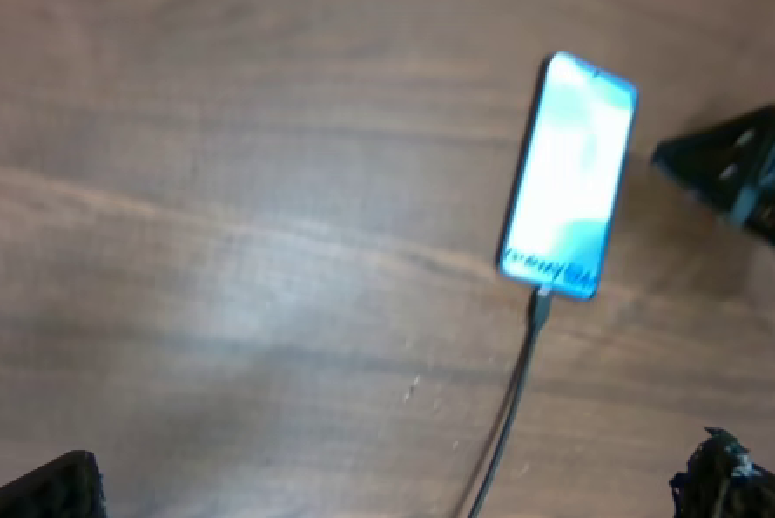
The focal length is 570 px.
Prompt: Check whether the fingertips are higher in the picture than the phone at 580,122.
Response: No.

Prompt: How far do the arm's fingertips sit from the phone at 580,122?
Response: My estimate: 35.2 cm.

